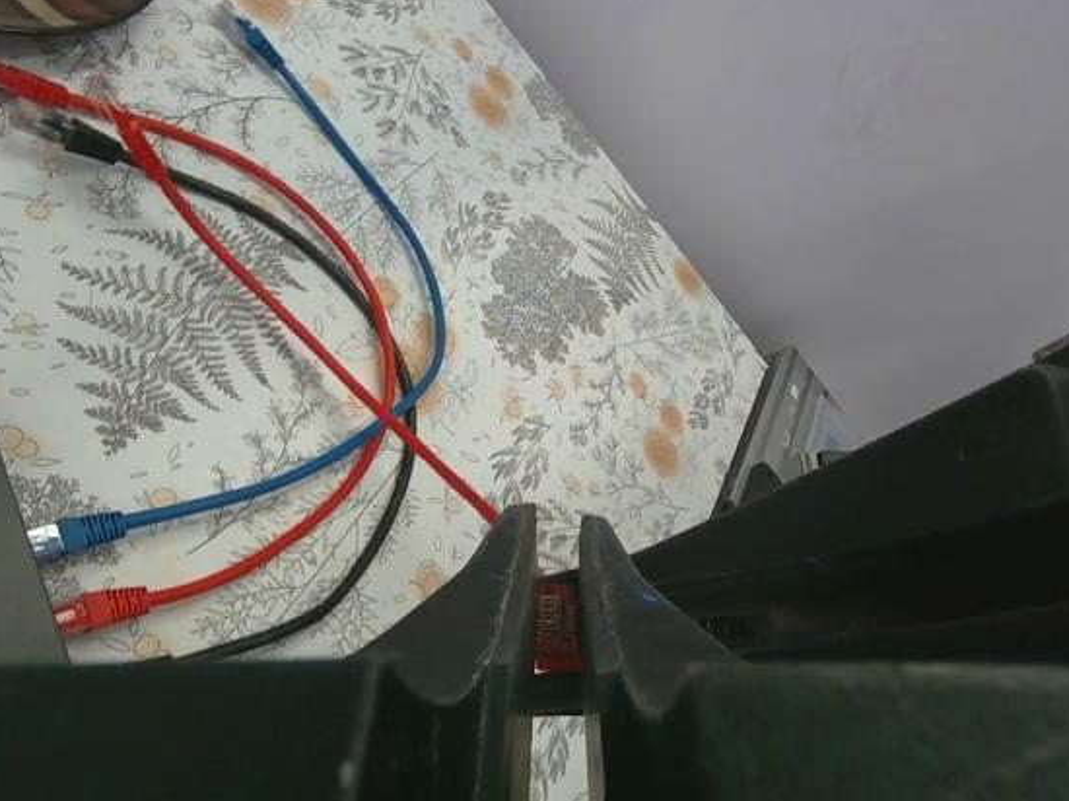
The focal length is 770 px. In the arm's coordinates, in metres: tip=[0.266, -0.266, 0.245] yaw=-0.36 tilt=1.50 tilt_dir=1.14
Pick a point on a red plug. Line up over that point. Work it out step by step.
Red plug: at (100, 609)
Going straight down, the gripper lands at: (173, 729)
Offset right in the picture: about -0.041 m
Offset up in the picture: about 0.033 m
Picture right, in the arm's axes = (cos(yaw), sin(yaw)) = (cos(-0.36), sin(-0.36)) = (0.936, -0.352)
Picture up, in the arm's axes = (-sin(yaw), cos(yaw)) = (0.352, 0.936)
Move = offset right * picture right + offset up * picture up = -0.041 * (0.936, -0.352) + 0.033 * (0.352, 0.936) = (-0.027, 0.045) m
New position = tip + move = (0.266, -0.266) + (-0.027, 0.045) = (0.239, -0.221) m
Length of the move = sqrt((-0.027)^2 + 0.045^2) = 0.052 m
Already lined up (within 0.02 m)? 0.052 >= 0.02, so no
